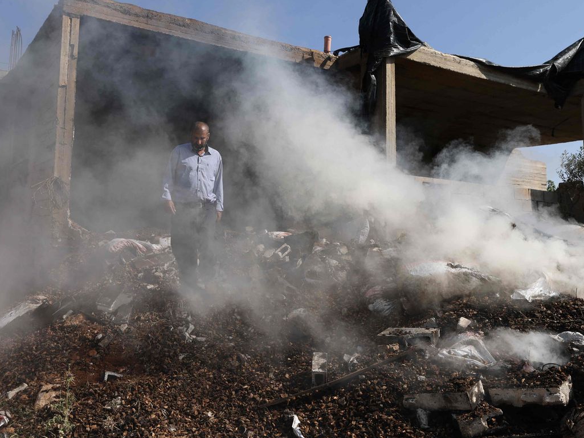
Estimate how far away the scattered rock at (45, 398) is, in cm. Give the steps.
Endpoints: (46, 384), (46, 407)
Real span ≈ 14.3 cm
Span in the image = 407 - 384 = 23 px
Focal length ≈ 490 px
Distance from the camera = focal length * real span / span in the image = 490 * 14.3 / 23 = 304.7 cm
